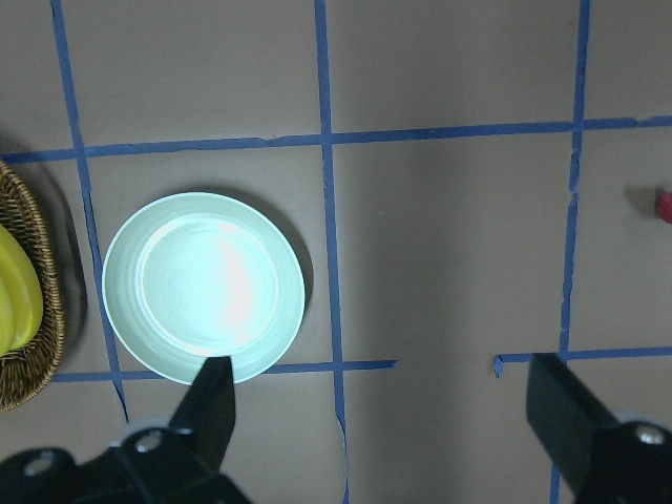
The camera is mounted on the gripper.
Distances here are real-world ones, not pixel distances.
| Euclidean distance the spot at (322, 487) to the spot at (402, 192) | 34.7 cm. |
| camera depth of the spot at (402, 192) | 47.9 cm. |
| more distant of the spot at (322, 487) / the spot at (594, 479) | The spot at (322, 487). |
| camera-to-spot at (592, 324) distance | 51.2 cm. |
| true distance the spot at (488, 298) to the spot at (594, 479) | 43.9 cm. |
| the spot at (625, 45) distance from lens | 44.7 cm. |
